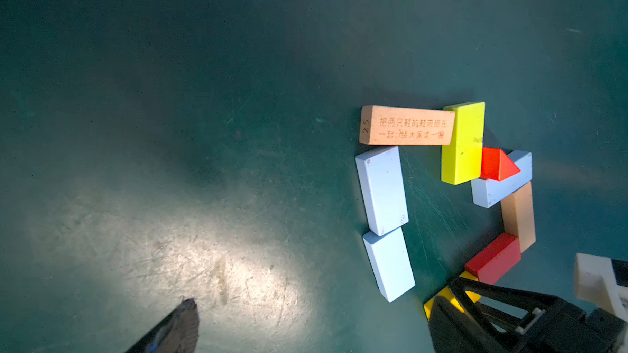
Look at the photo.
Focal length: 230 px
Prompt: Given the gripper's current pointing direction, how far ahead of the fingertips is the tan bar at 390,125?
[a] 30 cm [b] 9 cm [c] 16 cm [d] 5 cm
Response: [b]

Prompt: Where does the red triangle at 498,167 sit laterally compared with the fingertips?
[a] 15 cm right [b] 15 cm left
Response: [a]

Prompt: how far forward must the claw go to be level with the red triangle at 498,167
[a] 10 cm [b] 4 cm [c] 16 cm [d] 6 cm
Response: [a]

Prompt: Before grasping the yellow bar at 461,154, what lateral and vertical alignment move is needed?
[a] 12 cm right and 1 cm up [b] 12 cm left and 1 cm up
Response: [a]

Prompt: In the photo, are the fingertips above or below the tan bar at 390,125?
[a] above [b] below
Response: [b]

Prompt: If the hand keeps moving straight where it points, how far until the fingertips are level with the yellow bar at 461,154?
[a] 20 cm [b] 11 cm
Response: [b]

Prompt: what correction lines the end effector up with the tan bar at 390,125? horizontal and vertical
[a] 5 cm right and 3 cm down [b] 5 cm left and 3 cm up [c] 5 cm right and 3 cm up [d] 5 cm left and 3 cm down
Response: [c]

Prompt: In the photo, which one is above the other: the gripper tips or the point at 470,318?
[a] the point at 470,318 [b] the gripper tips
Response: [b]

